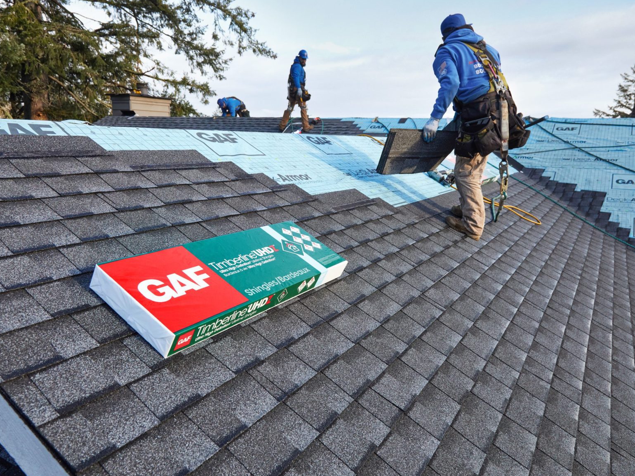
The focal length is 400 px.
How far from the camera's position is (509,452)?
6.81 feet

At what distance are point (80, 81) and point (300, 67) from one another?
1283 cm

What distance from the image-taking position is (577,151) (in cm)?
1050

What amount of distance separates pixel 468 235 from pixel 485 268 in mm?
703

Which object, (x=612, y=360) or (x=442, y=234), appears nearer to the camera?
(x=612, y=360)

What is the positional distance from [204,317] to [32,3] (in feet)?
67.1

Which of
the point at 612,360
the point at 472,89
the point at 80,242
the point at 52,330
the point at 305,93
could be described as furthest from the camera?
the point at 305,93

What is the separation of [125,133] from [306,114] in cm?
737

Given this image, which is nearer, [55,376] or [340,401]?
[55,376]

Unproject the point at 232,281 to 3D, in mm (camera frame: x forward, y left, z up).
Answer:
(2115, 444, -230)

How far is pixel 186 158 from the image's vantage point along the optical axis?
3745 millimetres

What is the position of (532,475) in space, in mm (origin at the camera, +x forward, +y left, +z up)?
(2020, -1115, -1231)

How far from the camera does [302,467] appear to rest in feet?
5.01

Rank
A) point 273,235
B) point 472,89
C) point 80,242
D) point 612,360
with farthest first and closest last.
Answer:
point 472,89 > point 612,360 > point 273,235 > point 80,242

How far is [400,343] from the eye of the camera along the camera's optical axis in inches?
96.8

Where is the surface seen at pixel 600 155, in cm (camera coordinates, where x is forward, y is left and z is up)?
(1015, -739, 216)

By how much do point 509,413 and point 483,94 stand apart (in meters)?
3.22

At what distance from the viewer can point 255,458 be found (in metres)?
1.48

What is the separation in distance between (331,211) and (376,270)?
35.1 inches

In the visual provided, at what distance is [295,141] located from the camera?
18.1ft

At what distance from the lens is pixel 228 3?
19888 mm

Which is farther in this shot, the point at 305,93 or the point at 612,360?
the point at 305,93

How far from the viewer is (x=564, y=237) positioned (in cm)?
649
